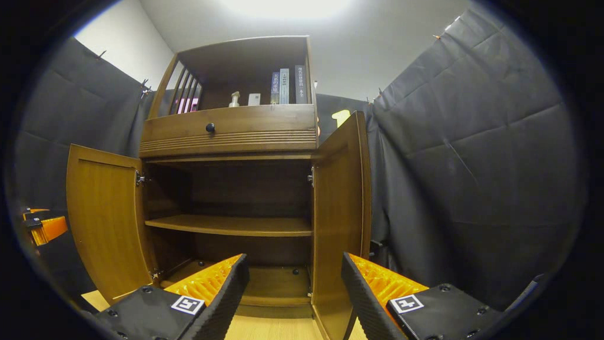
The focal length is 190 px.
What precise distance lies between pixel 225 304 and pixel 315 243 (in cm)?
40.9

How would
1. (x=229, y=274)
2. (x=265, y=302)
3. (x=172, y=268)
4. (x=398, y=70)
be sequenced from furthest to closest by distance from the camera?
(x=398, y=70) → (x=172, y=268) → (x=265, y=302) → (x=229, y=274)

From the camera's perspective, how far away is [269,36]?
571 mm

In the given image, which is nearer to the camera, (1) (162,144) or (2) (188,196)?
(1) (162,144)

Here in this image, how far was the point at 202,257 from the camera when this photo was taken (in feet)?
2.422

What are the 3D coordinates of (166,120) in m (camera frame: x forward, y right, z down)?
(0.480, -0.433, -0.187)

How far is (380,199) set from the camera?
122.8cm

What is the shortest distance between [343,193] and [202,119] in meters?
0.465

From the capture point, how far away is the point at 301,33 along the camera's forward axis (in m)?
1.177

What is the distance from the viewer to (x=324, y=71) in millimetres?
1402

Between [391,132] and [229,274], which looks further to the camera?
[391,132]

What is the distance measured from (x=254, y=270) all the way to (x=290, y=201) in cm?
38.3

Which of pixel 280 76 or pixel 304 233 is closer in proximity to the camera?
pixel 304 233

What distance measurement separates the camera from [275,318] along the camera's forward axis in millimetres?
427

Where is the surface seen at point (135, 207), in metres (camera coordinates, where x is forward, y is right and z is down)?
(0.401, -0.510, 0.123)

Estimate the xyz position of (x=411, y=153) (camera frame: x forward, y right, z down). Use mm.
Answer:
(942, 621, -111)

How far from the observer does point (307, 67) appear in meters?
0.640

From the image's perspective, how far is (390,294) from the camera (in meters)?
0.072

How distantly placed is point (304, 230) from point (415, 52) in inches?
56.82

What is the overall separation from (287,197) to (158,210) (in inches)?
21.04

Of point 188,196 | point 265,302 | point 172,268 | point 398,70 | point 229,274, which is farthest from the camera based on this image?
point 398,70

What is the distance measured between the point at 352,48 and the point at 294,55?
0.835m

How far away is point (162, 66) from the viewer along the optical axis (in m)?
1.085
